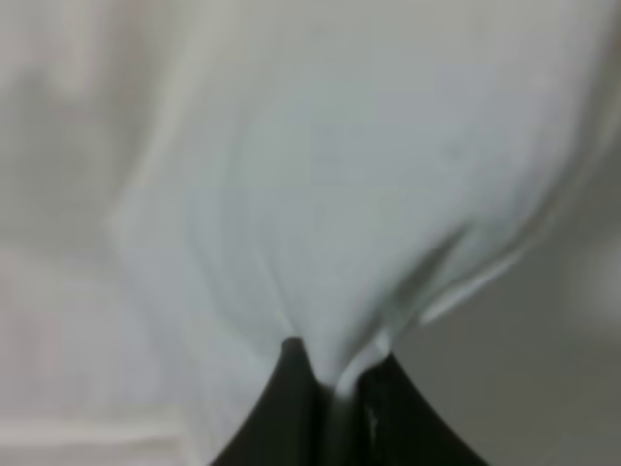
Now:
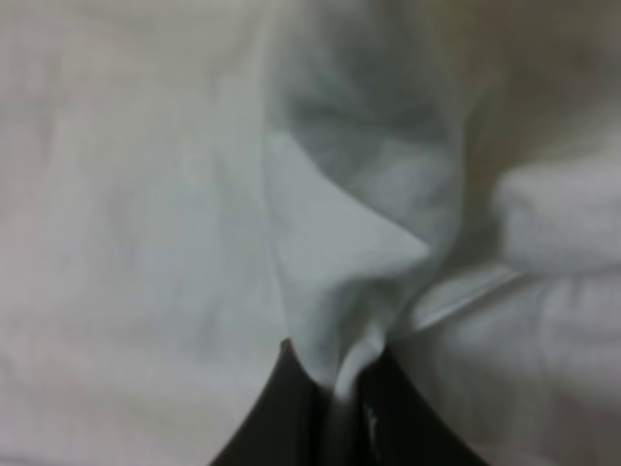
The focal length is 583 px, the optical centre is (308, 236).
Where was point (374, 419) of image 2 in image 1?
on the gripper
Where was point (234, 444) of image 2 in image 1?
on the gripper
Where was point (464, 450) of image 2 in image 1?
on the gripper
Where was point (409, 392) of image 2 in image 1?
on the gripper
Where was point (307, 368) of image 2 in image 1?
moved
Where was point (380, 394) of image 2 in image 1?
on the gripper
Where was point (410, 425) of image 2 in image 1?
on the gripper
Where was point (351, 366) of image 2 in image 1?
moved
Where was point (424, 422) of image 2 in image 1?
on the gripper
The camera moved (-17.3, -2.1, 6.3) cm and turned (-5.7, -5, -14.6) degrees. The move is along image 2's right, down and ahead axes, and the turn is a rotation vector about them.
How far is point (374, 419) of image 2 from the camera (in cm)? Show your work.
In image 1: it moves with the camera, so can't triangulate
Depth ≈ 9.0 cm
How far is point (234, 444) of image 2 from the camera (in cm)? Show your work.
In image 1: it moves with the camera, so can't triangulate
Depth ≈ 8.2 cm
